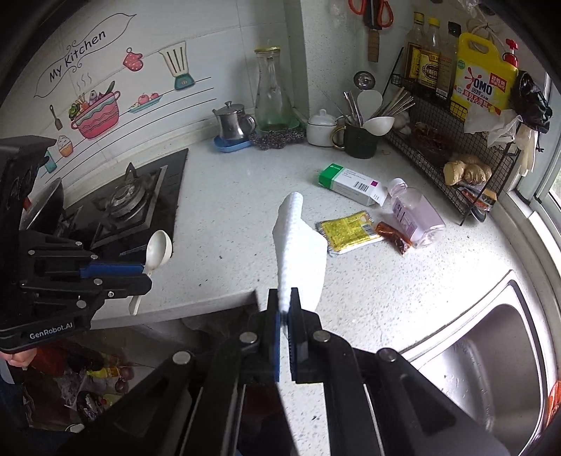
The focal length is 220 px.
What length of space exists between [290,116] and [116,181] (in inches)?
23.69

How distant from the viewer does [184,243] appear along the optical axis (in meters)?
0.350

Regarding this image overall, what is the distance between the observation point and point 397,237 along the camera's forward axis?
12.04 inches

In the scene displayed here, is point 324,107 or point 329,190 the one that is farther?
point 324,107

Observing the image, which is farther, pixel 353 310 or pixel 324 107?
pixel 324 107

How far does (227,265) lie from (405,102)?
47.4 cm

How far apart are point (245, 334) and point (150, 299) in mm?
297

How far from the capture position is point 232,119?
0.468m

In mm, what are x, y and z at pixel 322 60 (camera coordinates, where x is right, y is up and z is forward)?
(96, 441, 372)

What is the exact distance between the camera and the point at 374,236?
31.8 cm

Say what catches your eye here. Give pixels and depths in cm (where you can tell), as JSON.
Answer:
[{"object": "red-brown sachet", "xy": [394, 237], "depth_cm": 30.9}, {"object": "wire rack", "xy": [449, 154]}, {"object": "folded white paper towel", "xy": [298, 246], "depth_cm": 12.9}, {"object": "yellow sachet", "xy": [349, 232], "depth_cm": 32.8}, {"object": "steel sink", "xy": [484, 358]}, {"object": "green-and-white medicine box", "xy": [352, 184], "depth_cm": 36.9}]

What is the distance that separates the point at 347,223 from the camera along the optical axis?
0.338 metres

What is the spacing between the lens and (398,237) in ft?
1.001

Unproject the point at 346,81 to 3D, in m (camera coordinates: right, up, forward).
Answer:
(0.165, 0.411, 0.418)

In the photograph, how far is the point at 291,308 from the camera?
0.098 metres

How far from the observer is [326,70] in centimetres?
39.6

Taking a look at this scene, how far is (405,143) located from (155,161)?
0.717 meters

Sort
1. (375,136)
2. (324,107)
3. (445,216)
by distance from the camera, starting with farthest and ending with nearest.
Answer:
(324,107) > (375,136) > (445,216)
